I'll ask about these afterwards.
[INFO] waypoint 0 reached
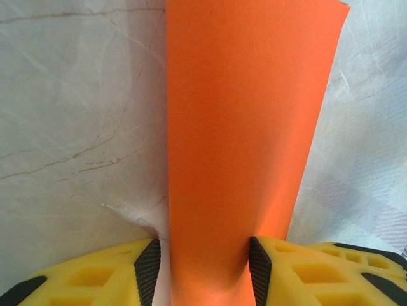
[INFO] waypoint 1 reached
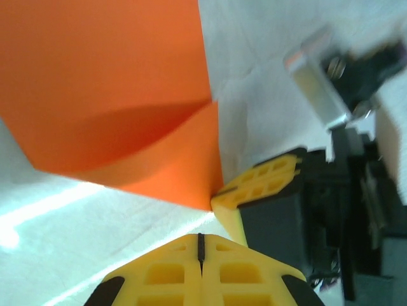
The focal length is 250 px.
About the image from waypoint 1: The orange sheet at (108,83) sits 11.0 cm from the camera.
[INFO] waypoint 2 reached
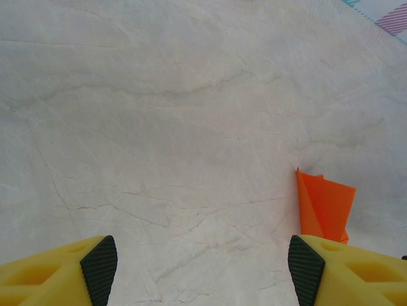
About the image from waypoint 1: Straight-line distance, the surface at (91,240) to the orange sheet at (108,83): 8.0 cm.
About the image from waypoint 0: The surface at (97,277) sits 7.1 cm from the camera.
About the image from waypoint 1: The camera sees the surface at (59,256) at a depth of 12.1 cm.
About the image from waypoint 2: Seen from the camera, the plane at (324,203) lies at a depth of 31.9 cm.
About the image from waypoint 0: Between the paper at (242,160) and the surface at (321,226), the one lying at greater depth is the surface at (321,226).
